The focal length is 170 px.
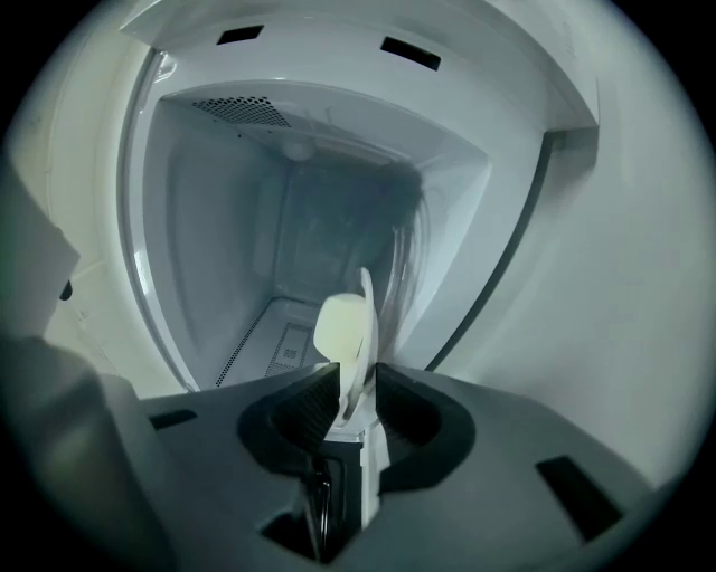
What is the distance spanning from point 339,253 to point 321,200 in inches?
4.26

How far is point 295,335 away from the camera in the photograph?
31.6cm

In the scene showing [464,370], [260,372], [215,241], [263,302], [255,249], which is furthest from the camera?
[263,302]

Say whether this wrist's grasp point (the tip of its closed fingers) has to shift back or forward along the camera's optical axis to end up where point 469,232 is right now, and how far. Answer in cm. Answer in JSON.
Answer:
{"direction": "back", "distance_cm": 3.5}

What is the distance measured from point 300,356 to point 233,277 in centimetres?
17.1

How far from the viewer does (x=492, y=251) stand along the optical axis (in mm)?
75

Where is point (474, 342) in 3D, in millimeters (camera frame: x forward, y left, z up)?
(100, -80, -40)

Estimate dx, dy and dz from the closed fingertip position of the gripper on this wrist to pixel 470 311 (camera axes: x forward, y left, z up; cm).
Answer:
(0.3, -8.9, 3.3)

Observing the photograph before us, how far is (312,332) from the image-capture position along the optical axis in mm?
337

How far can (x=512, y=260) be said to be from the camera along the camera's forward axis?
3.35 inches

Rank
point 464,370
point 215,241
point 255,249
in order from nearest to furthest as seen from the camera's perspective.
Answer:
point 464,370, point 215,241, point 255,249

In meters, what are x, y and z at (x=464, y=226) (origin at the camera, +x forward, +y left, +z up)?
(0.072, -0.052, 0.028)

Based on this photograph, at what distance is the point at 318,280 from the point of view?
1.201 feet

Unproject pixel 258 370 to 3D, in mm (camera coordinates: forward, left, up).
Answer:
(219, 150, -131)

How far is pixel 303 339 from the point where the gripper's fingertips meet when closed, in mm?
239

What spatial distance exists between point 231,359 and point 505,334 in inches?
11.92

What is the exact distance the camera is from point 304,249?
1.083ft

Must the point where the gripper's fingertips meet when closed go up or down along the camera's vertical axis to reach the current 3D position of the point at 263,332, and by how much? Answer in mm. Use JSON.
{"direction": "down", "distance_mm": 34}

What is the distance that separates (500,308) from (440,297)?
45mm

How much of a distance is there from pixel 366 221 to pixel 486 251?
0.26 m

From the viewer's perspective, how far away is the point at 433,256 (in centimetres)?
9.3

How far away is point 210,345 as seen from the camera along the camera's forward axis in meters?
0.16

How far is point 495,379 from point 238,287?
0.31m

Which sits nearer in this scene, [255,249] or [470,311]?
[470,311]

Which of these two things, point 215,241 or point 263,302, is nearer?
point 215,241

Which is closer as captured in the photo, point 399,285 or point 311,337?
point 399,285

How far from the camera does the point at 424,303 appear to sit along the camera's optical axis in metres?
0.09
